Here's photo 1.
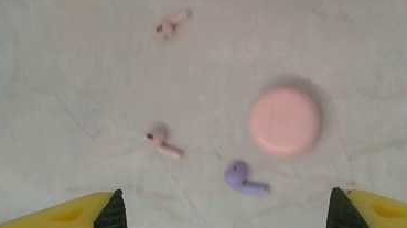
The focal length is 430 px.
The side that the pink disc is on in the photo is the right.
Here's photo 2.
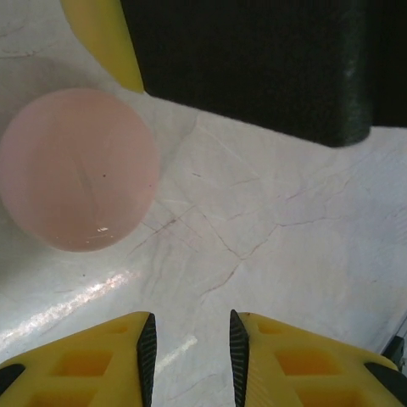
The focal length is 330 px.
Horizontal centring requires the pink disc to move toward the right.
